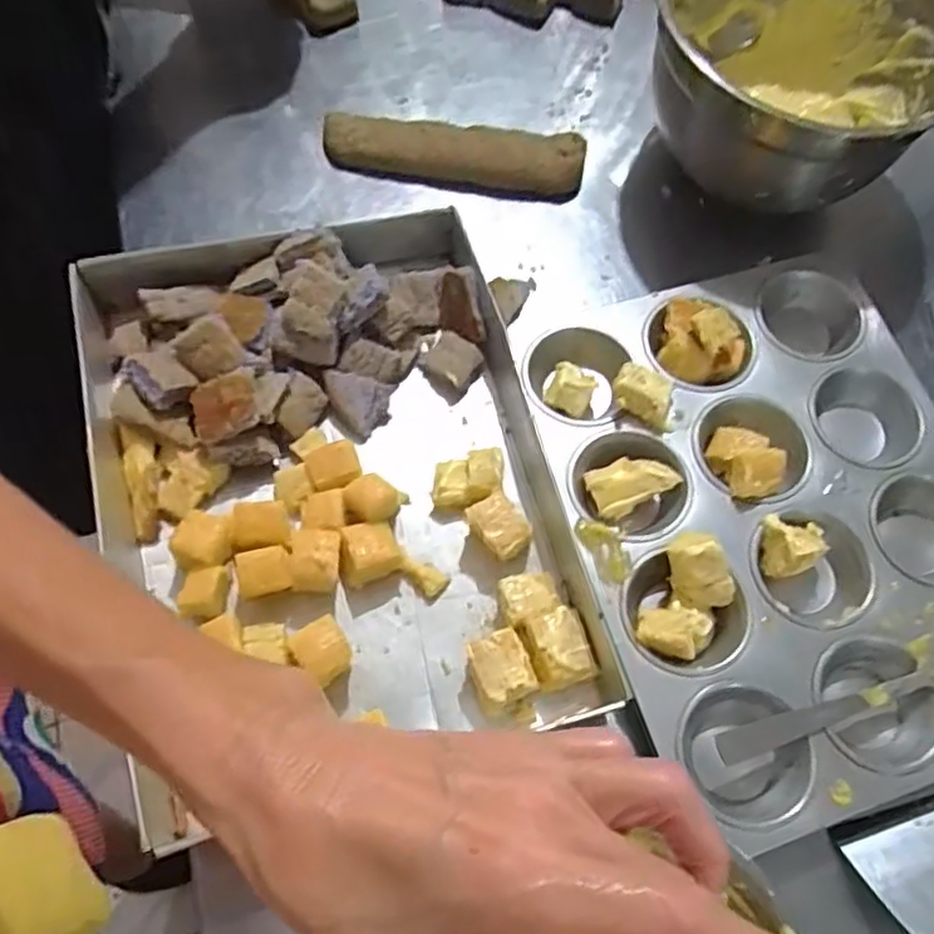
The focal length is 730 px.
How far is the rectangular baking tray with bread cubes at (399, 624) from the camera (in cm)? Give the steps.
Endpoints: (251, 236), (407, 727)
Actual size ~ 29.5 cm
Apparent size = sqrt((407 - 251)**2 + (727 - 236)**2) = 515 px
Distance from the camera = focal length * actual size / apparent size = 730 * 29.5 / 515 = 41.8 cm
